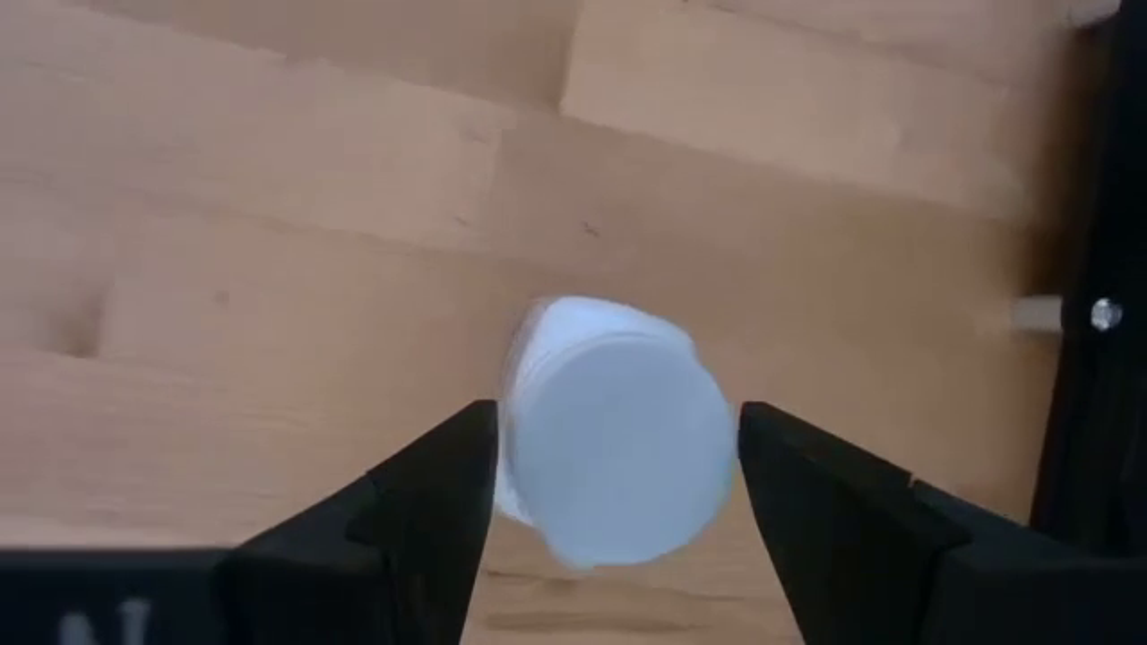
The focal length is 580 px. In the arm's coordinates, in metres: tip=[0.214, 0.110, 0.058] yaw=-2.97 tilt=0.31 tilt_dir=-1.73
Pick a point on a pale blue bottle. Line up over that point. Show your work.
Pale blue bottle: pixel (617, 430)
Where the gripper would land: (626, 422)
Error right in the image ≈ -0.004 m
Error up in the image ≈ 0.002 m
Image right, in the arm's axes = (cos(yaw), sin(yaw)) = (cos(-2.97), sin(-2.97)) = (-0.985, -0.171)
Image up, in the arm's axes = (-sin(yaw), cos(yaw)) = (0.171, -0.985)
Move = error right · image right + error up · image up = -0.004 · (-0.985, -0.171) + 0.002 · (0.171, -0.985) = (0.004, -0.001) m
Goal = tip + move = (0.214, 0.110) + (0.004, -0.001) = (0.218, 0.109) m
Length of the move = √(0.004² + (-0.001)²) = 0.004 m
Lined up already (within 0.02 m)? 0.004 < 0.02, so yes
